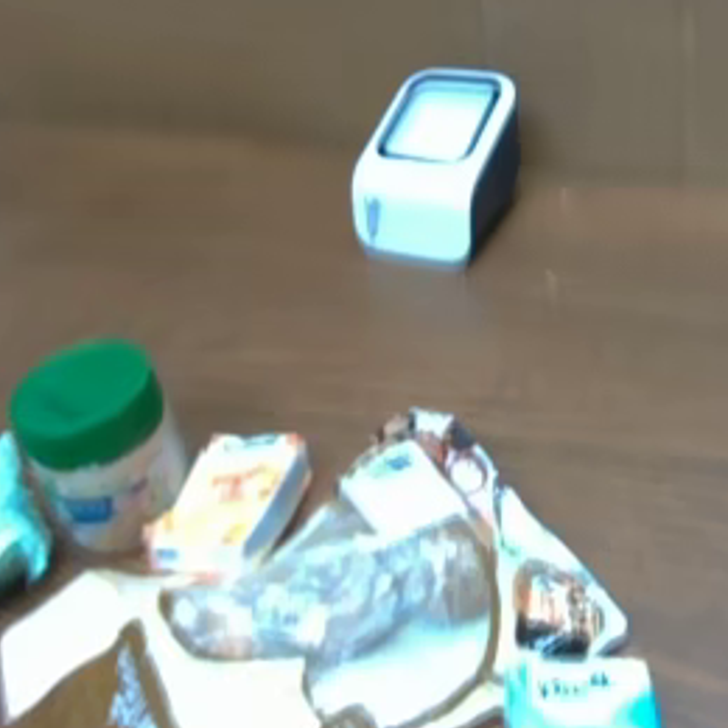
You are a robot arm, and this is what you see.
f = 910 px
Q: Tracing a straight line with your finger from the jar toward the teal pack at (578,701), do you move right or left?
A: right
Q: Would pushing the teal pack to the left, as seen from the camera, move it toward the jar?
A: yes
